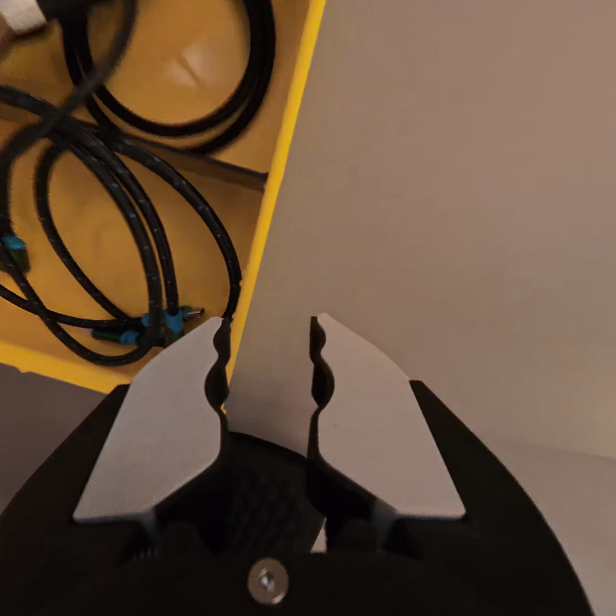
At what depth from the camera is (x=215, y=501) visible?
0.07 m

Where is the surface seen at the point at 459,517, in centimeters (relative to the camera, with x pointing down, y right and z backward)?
(3.9, 2.7, -6.2)

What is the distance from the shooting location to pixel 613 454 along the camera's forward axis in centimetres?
26.9

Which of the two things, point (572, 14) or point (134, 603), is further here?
point (572, 14)

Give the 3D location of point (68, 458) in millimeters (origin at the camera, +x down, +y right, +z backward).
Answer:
(33, -51, -65)

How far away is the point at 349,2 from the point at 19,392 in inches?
14.29

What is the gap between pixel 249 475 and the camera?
0.832 ft

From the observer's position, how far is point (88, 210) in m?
0.24

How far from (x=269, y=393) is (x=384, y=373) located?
6.89 inches

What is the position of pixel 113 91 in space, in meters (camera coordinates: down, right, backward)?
(-0.135, -0.126, -0.223)

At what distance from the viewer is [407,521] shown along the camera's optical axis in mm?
60

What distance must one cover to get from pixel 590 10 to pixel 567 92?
3.7 centimetres

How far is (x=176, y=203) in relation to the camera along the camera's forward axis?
236 mm

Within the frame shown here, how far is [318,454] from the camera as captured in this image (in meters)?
0.07

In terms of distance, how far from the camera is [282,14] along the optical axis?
217mm

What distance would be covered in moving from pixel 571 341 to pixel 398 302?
12.0cm

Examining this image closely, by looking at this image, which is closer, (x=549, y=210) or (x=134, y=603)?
(x=134, y=603)

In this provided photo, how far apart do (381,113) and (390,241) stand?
2.96 inches

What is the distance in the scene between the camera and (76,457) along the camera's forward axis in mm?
66

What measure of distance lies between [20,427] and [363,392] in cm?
33.0
